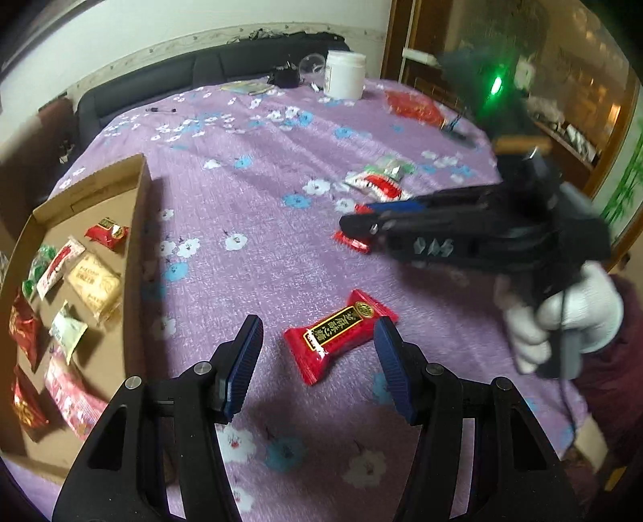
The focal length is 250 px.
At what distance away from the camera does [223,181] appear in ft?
0.76

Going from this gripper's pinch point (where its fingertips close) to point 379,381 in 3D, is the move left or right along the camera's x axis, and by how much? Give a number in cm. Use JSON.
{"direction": "right", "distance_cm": 3.6}

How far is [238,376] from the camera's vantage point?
0.08 meters

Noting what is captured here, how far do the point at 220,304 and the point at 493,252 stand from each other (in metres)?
0.16

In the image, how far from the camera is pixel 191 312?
0.488 feet

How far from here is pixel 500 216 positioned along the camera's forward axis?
3.32 inches

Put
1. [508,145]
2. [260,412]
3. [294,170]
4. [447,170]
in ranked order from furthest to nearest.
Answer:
[447,170] > [294,170] > [260,412] > [508,145]

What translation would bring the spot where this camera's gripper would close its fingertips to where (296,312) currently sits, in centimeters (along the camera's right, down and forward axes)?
(-1.4, -0.3, 2.6)

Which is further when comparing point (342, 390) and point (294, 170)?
point (294, 170)

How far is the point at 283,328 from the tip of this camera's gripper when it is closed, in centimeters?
2.9

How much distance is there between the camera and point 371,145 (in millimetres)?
280

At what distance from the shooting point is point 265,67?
3.539 feet

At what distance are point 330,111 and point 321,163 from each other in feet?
0.62

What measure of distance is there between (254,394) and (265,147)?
264 millimetres

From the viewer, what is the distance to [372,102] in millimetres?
429

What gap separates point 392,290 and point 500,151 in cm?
11.9

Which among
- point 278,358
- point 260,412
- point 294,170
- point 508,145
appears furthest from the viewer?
point 294,170

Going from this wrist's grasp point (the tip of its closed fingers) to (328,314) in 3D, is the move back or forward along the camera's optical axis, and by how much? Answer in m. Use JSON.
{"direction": "forward", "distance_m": 0.027}

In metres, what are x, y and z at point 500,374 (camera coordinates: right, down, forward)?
(0.133, 0.081, 0.131)

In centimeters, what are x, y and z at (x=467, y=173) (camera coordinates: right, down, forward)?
(21.7, -13.0, 29.6)

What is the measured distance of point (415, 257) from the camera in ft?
0.35

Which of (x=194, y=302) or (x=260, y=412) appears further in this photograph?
(x=194, y=302)

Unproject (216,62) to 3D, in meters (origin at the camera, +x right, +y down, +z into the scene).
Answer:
(-0.565, -1.103, 0.944)

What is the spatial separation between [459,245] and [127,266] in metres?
0.19

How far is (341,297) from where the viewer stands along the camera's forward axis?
16.5 cm

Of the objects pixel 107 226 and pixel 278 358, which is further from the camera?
pixel 107 226

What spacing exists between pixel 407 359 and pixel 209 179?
0.805ft
